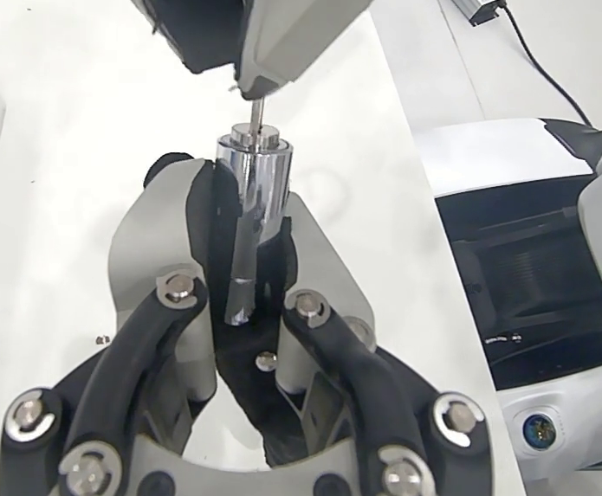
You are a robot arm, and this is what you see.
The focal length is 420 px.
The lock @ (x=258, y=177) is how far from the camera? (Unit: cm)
Around 10.6 centimetres
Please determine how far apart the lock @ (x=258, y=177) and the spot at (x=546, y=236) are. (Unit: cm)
Around 79.1 centimetres
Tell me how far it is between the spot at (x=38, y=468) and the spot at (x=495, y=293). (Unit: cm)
Around 78.8 centimetres
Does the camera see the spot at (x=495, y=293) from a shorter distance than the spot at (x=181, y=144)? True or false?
False
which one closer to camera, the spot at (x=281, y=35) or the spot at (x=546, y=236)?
The spot at (x=281, y=35)
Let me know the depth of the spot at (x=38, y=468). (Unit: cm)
Around 6.3 centimetres
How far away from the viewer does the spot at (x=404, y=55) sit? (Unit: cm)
Around 123.6 centimetres
